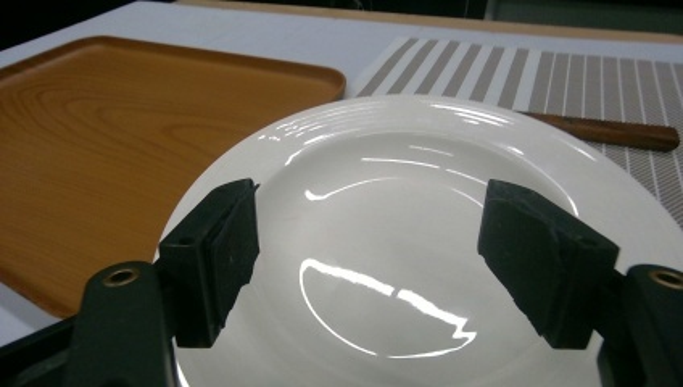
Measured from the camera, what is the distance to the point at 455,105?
217 mm

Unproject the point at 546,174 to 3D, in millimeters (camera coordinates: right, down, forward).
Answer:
(103, -9, 175)

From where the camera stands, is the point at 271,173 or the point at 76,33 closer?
the point at 271,173

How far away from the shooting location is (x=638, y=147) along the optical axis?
225 mm

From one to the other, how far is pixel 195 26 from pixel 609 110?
1.597 ft

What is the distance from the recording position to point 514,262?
86 millimetres

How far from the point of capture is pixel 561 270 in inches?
2.79

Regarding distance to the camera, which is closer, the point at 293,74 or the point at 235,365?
the point at 235,365

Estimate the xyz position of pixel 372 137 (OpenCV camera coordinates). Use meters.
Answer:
(0.020, -0.034, 0.216)

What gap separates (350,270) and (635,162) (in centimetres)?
19.5

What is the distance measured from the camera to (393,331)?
0.145 m

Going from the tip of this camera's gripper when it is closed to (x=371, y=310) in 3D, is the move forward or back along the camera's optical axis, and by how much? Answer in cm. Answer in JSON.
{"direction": "forward", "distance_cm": 4.0}

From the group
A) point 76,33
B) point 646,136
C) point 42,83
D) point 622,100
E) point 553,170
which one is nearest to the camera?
point 553,170

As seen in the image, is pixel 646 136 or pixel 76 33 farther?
pixel 76 33

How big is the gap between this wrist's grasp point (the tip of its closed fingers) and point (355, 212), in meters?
0.081

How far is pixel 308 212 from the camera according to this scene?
19.3 cm

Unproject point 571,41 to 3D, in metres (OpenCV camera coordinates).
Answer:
(0.235, -0.155, 0.355)

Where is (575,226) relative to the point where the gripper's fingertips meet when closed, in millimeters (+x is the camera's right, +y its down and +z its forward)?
(41, 1, -39)

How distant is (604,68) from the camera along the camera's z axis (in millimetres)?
307

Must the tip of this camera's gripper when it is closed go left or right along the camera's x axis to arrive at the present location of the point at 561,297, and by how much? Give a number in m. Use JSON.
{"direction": "right", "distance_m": 0.037}

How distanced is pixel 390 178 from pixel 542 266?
13.4 cm

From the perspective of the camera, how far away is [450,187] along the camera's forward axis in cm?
19.8

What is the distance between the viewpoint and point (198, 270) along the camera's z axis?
6.7 cm

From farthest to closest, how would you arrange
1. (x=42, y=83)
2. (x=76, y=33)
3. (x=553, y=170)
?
(x=76, y=33), (x=42, y=83), (x=553, y=170)

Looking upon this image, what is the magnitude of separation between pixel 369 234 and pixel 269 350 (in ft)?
0.249

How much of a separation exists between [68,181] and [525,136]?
11.61 inches

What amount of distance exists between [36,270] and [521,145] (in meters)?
0.269
